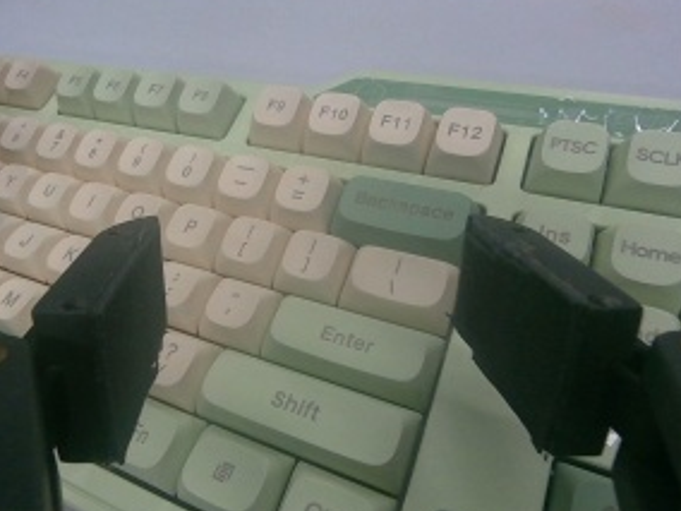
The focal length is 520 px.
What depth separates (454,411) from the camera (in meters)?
0.12

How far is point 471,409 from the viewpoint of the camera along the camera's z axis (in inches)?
4.66

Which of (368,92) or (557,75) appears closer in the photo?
(368,92)

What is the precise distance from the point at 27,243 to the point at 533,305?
14.5 centimetres

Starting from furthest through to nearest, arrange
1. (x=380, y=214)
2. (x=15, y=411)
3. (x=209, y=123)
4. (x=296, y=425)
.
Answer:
(x=209, y=123) > (x=380, y=214) > (x=296, y=425) > (x=15, y=411)

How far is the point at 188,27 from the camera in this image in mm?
265

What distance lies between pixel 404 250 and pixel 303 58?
13.9 cm

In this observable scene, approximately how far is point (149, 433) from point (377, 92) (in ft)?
0.40

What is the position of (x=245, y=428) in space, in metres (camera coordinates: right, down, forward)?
(-0.022, 0.040, 0.118)

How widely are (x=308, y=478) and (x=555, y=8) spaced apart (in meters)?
0.22

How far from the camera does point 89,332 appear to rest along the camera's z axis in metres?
0.07

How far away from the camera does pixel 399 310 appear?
0.418 feet

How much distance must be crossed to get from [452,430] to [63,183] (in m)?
0.14

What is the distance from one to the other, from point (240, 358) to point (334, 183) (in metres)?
0.05

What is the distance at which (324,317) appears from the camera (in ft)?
0.42

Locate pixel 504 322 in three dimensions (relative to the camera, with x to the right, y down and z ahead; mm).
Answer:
(25, 11, 86)

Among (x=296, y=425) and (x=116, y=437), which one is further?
(x=296, y=425)

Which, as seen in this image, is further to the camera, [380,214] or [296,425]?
[380,214]

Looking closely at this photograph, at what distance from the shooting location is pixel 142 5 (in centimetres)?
28.4

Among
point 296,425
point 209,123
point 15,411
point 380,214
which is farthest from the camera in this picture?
point 209,123

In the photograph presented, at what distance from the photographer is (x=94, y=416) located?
0.07m

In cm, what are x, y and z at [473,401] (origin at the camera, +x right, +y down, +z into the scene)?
(2.9, 3.2, 11.9)

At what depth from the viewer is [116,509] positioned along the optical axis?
0.378 ft
